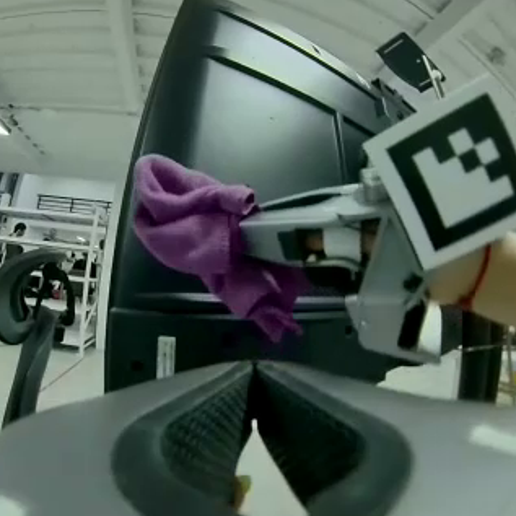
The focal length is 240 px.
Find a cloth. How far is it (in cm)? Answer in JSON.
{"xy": [202, 231], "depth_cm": 17.5}
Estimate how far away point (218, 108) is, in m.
0.290
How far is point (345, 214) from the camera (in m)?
0.130
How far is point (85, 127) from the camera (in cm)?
281.7
